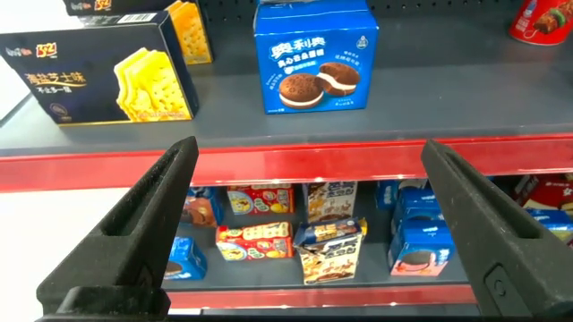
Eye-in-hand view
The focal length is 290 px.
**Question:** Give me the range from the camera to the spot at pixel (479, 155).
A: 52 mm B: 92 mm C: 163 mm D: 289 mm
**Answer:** D

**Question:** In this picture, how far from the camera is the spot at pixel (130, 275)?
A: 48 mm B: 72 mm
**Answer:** B

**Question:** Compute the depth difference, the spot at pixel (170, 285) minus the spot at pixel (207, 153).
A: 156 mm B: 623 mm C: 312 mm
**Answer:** C

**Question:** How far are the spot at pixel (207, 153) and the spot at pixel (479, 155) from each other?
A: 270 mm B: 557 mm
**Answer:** A

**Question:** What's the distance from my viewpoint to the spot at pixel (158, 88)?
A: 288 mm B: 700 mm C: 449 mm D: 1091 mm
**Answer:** A

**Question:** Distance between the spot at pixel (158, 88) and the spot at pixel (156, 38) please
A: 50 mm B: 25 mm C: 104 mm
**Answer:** A

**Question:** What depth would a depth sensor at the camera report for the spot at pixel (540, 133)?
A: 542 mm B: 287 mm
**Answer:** B

